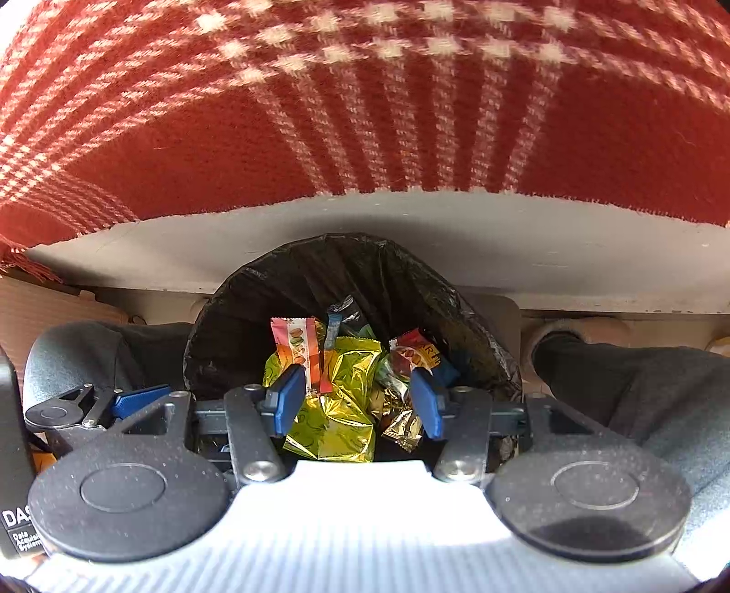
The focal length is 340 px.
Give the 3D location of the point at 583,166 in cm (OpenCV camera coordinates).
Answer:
(7.5, -4.2, 9.1)

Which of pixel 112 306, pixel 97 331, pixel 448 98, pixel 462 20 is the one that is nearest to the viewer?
pixel 462 20

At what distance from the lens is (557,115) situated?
2.86 inches

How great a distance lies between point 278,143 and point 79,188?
121mm

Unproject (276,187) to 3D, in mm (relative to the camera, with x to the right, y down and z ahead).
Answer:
(-38, -46, 143)

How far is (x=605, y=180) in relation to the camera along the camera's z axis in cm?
9.4

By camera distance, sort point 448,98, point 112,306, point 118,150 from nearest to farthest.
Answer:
point 448,98 → point 118,150 → point 112,306

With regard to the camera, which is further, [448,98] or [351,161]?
[351,161]

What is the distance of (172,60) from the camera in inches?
2.54

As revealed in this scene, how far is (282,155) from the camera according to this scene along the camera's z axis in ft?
0.38

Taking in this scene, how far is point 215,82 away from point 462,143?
0.08 meters

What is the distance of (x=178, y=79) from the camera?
72 mm

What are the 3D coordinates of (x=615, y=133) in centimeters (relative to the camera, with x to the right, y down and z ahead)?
(7.4, -4.6, 7.1)

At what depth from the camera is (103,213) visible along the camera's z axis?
0.16m

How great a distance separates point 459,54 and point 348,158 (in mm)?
62

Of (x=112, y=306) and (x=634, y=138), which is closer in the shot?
(x=634, y=138)

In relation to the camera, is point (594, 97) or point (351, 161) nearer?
point (594, 97)

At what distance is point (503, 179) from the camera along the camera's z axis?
0.11 m

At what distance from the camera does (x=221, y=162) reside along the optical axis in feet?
0.39

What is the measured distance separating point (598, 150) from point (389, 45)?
7.1 centimetres

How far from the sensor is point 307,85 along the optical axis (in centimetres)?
7.9

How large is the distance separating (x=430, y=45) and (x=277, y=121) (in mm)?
54
